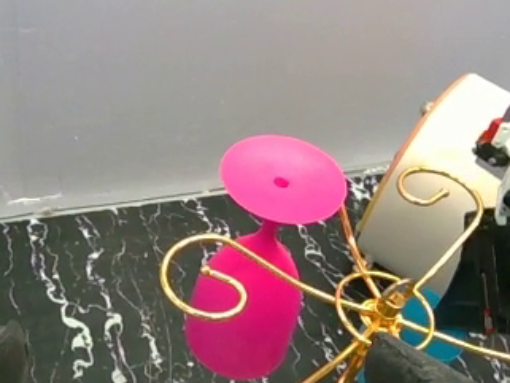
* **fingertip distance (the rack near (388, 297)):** 21 centimetres
